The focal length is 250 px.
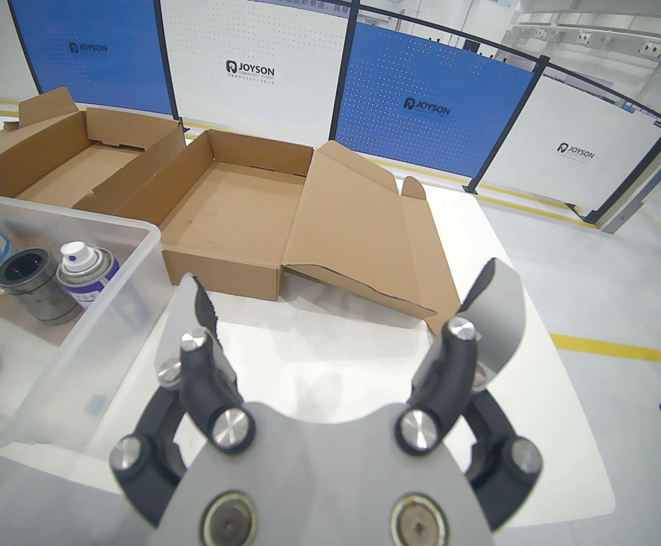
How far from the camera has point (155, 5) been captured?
5.458 feet

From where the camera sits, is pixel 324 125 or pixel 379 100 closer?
pixel 379 100

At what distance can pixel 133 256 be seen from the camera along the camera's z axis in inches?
8.43

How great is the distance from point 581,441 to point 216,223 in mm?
560

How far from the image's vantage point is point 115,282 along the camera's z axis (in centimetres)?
19.5

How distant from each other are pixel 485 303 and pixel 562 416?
332mm

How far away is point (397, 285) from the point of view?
13.33 inches

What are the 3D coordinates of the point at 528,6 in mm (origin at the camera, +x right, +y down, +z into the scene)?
(1851, -2406, 2020)

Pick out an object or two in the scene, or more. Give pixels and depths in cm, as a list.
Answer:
- bin [103,309]: 18.3 cm

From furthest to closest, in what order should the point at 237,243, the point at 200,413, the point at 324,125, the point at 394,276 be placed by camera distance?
the point at 324,125, the point at 237,243, the point at 394,276, the point at 200,413

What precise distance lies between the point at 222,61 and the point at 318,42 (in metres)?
0.80

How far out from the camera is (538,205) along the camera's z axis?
239.1 cm

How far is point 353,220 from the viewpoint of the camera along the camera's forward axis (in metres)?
0.39

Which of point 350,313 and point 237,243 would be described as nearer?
point 350,313

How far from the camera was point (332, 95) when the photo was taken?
80.25 inches

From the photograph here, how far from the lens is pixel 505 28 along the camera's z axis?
81.99 inches

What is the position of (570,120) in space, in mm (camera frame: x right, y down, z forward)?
(1958, -1170, 1866)

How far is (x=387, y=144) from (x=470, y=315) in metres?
2.49
